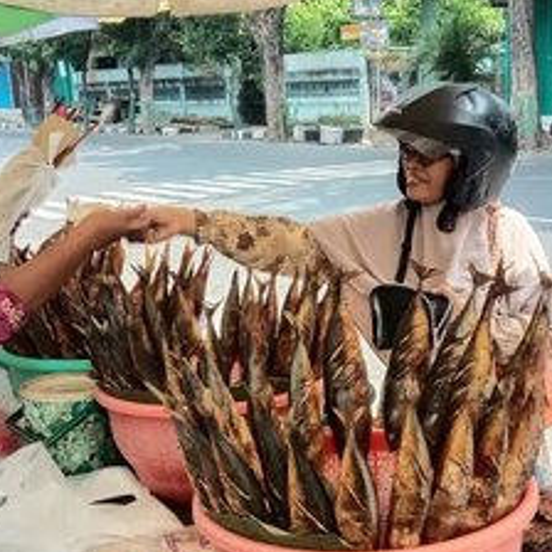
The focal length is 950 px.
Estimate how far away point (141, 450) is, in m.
1.580
